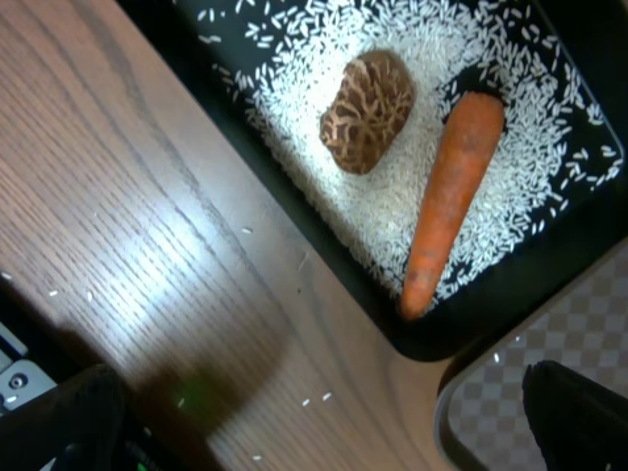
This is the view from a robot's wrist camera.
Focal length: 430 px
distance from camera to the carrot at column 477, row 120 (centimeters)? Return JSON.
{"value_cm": 22}
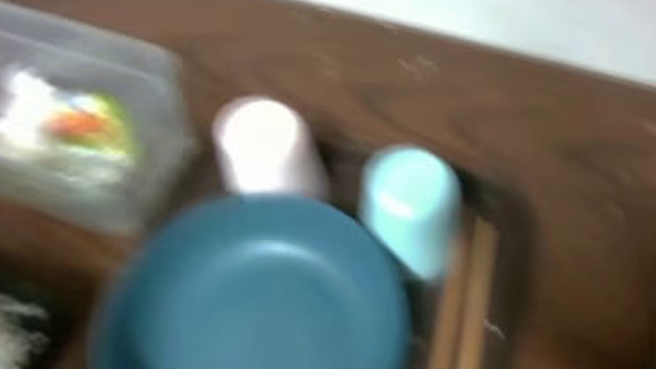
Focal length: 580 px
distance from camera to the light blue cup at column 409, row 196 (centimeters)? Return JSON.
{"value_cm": 39}
